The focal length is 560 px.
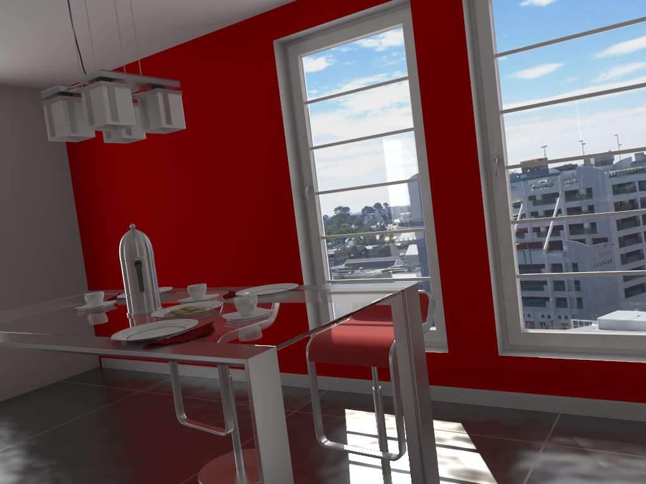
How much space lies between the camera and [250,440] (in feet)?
10.4

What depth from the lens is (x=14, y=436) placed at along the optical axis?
12.1 ft

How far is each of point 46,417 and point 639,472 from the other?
146 inches

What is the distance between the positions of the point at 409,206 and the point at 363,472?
5.29 feet

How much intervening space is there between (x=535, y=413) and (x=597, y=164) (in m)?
1.37

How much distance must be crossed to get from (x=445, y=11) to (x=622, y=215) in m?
1.45

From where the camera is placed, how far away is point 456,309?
129 inches

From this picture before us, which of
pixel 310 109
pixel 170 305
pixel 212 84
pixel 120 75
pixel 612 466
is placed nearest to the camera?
pixel 120 75

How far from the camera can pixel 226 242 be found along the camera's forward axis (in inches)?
166

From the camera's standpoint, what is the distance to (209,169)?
4.22 meters

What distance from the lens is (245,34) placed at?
12.7 ft

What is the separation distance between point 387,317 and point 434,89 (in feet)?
4.79

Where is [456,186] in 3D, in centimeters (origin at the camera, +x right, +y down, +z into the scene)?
(76, -32, 319)

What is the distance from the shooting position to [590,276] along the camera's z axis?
2.98 m

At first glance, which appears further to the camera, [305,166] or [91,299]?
[305,166]

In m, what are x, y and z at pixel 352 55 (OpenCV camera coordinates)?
(0.19, -1.20, 3.58)

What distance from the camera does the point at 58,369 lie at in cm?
497

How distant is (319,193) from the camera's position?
3.85 m

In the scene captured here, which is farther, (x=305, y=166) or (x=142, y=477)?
(x=305, y=166)

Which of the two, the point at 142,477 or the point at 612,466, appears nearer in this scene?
the point at 612,466

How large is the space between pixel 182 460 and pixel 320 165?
79.7 inches

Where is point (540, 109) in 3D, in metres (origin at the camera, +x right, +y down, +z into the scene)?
(1.17, -0.71, 3.01)

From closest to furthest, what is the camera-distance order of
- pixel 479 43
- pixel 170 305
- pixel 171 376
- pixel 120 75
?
1. pixel 120 75
2. pixel 170 305
3. pixel 171 376
4. pixel 479 43
